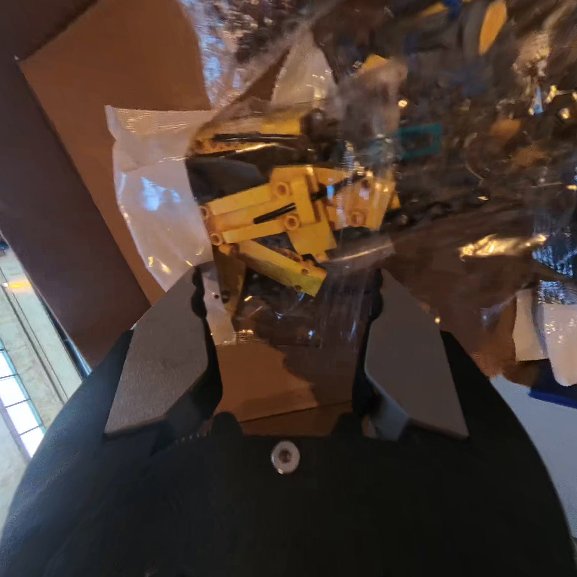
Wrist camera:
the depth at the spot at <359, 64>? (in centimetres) 11.0 cm
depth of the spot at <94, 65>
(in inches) 4.9 in
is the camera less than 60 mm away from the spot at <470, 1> no
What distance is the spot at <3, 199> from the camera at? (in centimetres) 12.5 cm
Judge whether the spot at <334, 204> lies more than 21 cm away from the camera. no
